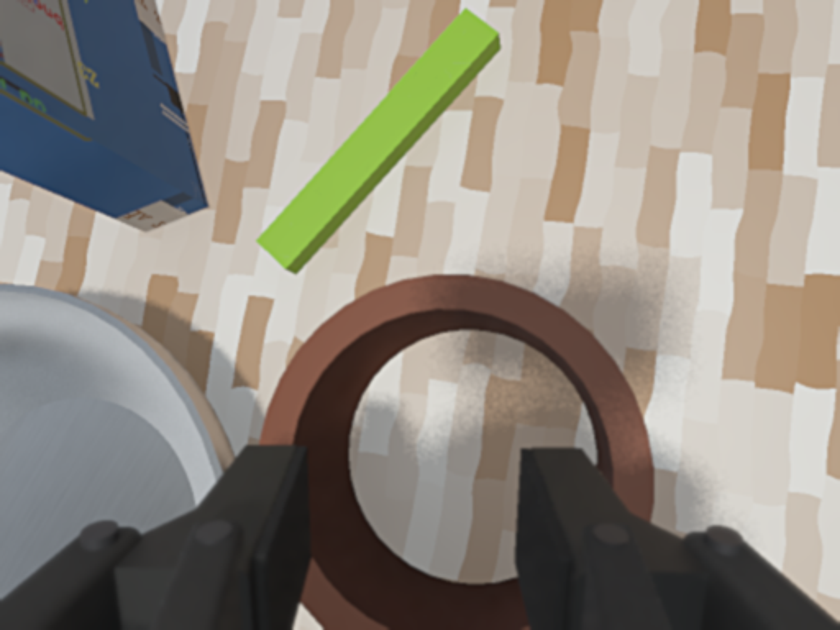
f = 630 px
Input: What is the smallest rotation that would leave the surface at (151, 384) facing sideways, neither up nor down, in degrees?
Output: 54°
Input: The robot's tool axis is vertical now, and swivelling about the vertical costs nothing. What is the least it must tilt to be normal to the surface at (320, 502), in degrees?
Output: 90°
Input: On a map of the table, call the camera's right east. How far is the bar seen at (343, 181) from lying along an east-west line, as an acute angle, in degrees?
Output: 46°
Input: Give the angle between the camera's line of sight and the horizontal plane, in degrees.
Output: 76°
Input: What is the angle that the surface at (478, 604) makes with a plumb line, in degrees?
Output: 0°
